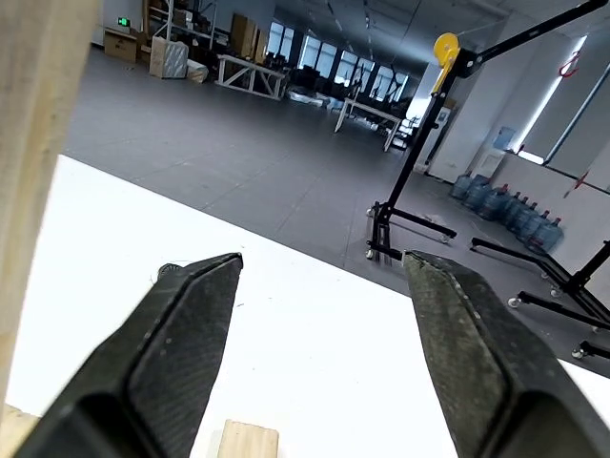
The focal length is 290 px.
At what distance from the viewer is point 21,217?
8.4 centimetres

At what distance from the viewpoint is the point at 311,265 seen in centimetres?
34.7

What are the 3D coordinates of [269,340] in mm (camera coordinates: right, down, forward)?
(-38, 82, 247)

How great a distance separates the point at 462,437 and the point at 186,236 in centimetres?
31.5

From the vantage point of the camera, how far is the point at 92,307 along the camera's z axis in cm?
22.0

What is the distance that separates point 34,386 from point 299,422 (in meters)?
0.160

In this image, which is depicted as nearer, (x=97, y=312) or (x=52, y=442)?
(x=52, y=442)

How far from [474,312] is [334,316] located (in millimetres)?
238

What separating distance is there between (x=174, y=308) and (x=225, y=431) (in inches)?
5.72

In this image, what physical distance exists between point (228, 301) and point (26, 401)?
0.162 meters

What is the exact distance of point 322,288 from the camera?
12.65 inches

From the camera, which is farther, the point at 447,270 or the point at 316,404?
the point at 316,404

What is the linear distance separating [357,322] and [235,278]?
0.223 metres

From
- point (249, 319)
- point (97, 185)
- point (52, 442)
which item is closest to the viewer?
point (52, 442)

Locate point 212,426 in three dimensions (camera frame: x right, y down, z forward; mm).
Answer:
(-63, 115, 181)

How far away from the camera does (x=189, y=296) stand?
2.65 inches

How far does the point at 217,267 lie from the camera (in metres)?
0.083

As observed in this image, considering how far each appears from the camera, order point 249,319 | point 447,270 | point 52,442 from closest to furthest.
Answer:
point 52,442, point 447,270, point 249,319

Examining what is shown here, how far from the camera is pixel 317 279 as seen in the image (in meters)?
0.331

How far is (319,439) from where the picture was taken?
0.196 metres

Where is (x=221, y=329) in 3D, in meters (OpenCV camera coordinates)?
(-0.027, 0.025, 0.085)

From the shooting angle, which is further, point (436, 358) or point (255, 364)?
point (255, 364)

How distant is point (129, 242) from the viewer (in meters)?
0.286
